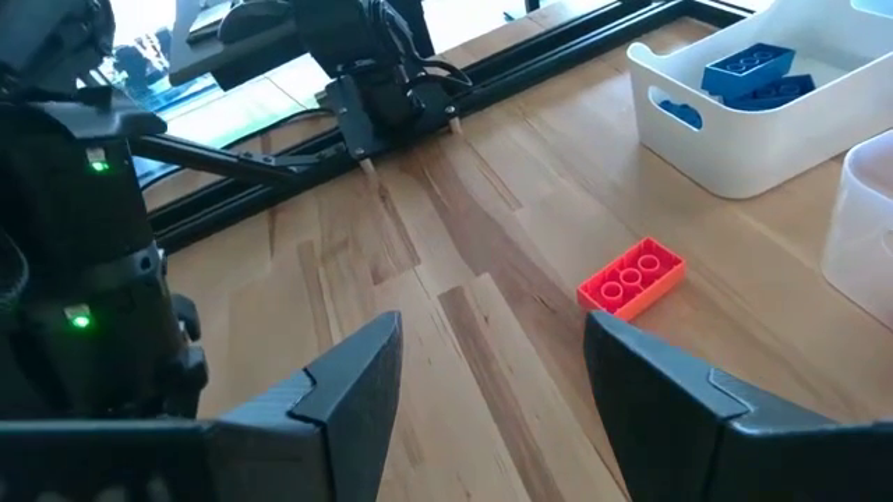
- Along the tool's pointing axis, how far past the tip is the red-orange block?
- 17.5 cm forward.
- Is the red-orange block to your left, gripper-wise? True or false?
- false
